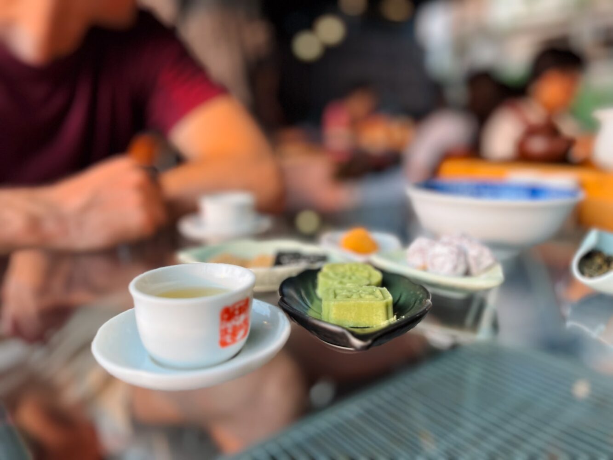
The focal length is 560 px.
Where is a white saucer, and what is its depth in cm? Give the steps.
Location: (156, 376)
Edges: (97, 359), (284, 343)
Apparent size = sqrt((284 - 97)^2 + (359 - 343)^2) = 188 px
Physical size ≈ 10.7 cm
Distance = focal length * physical size / apparent size = 560 * 10.7 / 188 = 31.9 cm
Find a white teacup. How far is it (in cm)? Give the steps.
Location: (195, 314)
Edges: (136, 321), (250, 306)
Apparent size = sqrt((250 - 136)^2 + (321 - 306)^2) = 115 px
Physical size ≈ 6.4 cm
Distance = focal length * physical size / apparent size = 560 * 6.4 / 115 = 31.2 cm
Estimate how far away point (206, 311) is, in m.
0.306
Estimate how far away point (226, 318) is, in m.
0.312
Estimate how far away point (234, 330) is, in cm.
31.6
